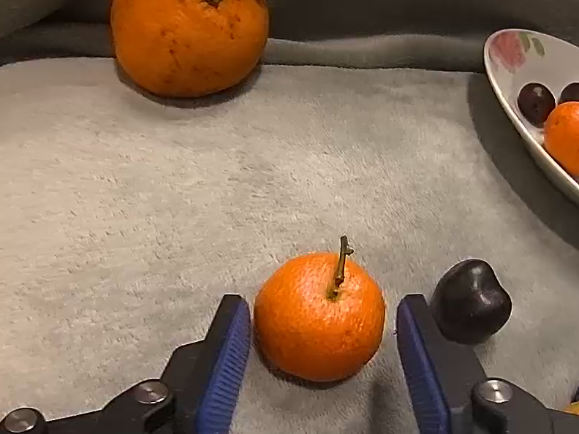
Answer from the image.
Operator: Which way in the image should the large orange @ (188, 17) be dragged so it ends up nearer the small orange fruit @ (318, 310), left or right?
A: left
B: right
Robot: B: right
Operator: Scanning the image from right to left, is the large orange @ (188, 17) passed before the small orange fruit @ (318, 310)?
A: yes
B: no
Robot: B: no
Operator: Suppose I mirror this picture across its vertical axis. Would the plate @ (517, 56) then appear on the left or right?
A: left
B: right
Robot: A: left
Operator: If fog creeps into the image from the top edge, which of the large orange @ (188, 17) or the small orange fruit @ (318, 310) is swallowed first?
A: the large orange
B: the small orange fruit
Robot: A: the large orange
